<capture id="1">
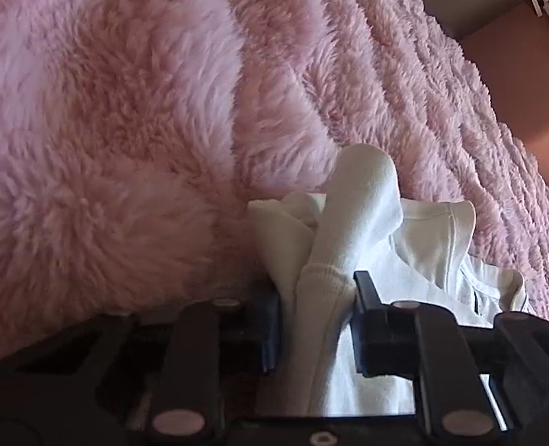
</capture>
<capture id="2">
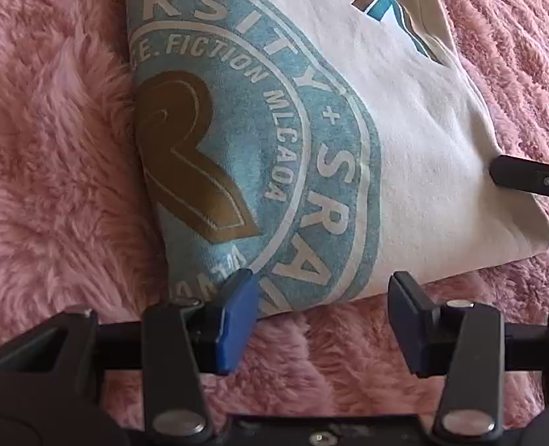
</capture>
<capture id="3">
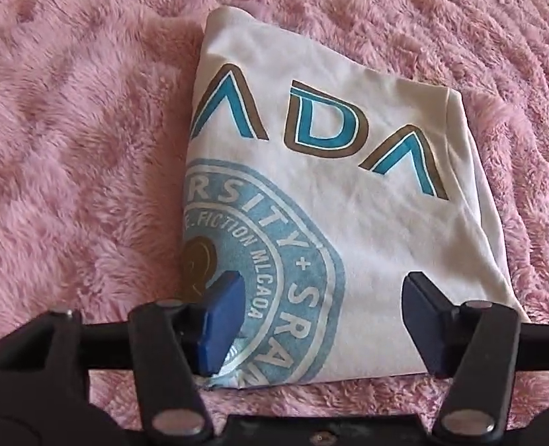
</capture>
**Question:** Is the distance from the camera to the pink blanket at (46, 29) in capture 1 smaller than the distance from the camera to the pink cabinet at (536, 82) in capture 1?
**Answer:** Yes

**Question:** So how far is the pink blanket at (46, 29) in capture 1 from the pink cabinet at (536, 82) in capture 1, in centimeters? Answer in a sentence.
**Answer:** I get 155.7 centimetres.

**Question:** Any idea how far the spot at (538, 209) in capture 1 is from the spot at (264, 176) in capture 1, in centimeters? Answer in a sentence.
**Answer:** The distance is about 80.8 centimetres.

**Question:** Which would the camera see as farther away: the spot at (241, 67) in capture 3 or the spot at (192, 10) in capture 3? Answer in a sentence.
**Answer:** My answer is the spot at (192, 10) in capture 3.

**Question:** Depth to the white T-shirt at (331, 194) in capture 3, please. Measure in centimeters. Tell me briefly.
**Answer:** Approximately 33.7 centimetres.

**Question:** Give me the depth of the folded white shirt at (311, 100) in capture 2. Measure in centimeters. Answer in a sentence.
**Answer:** It's roughly 20.1 centimetres from the lens.

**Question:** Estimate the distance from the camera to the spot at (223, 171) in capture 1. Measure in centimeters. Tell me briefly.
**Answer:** Close to 17.1 centimetres.

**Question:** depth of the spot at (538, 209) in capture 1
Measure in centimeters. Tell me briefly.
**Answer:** Around 82.6 centimetres.

